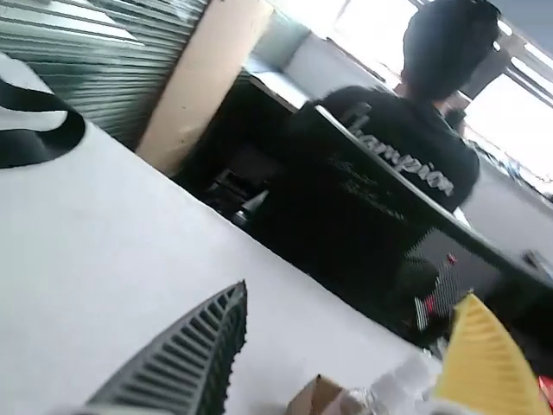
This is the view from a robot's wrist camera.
Which is further off, the surface at (196, 333) or the surface at (22, 24)?
[1] the surface at (196, 333)
[2] the surface at (22, 24)
=> [2] the surface at (22, 24)
The surface at (344, 322) or the surface at (177, 163), which one's closer?
[1] the surface at (177, 163)
[2] the surface at (344, 322)
=> [2] the surface at (344, 322)
checking depth order, the surface at (310, 215) or the surface at (174, 197) nearer the camera?
[1] the surface at (174, 197)
[2] the surface at (310, 215)
=> [1] the surface at (174, 197)
Work out how far the surface at (14, 223) is from the camera's viewpoint.
[1] 24.4 inches
[2] 43.4 inches
[3] 77.3 inches
[4] 13.7 inches
=> [4] 13.7 inches
how far apart the surface at (344, 322) and the surface at (196, 333)
[1] 27.8 inches
[2] 17.4 inches
=> [2] 17.4 inches
how far is the surface at (310, 215) from the surface at (177, 163) in real life
[1] 20.0 inches
[2] 36.3 inches
=> [2] 36.3 inches
